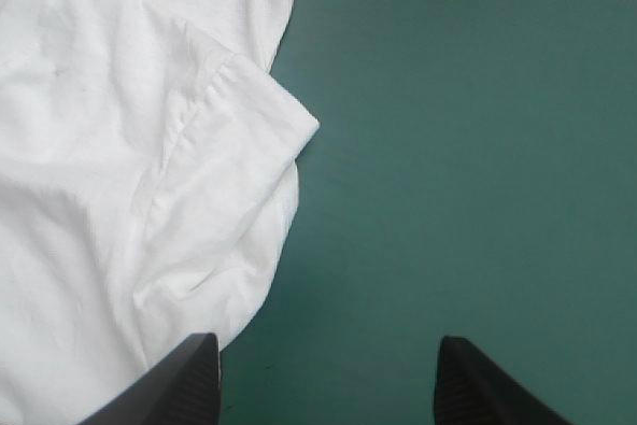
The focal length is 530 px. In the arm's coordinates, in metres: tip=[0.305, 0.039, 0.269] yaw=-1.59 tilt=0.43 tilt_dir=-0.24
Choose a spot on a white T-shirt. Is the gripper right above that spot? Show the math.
White T-shirt: pixel (141, 137)
Going straight down, the gripper lands at: (290, 307)
Gap right in the image ≈ -0.086 m
Gap up in the image ≈ 0.093 m
Image right, in the arm's axes = (cos(yaw), sin(yaw)) = (cos(-1.59), sin(-1.59)) = (-0.019, -1.000)
Image up, in the arm's axes = (-sin(yaw), cos(yaw)) = (1.000, -0.019)
Move = gap right · image right + gap up · image up = -0.086 · (-0.019, -1.000) + 0.093 · (1.000, -0.019) = (0.095, 0.084) m
Goal = tip + move = (0.305, 0.039) + (0.095, 0.084) = (0.400, 0.123) m
Distance to move = √(0.095² + 0.084²) = 0.127 m
Lined up (within 0.02 m)? 0.127 ≥ 0.02, so no
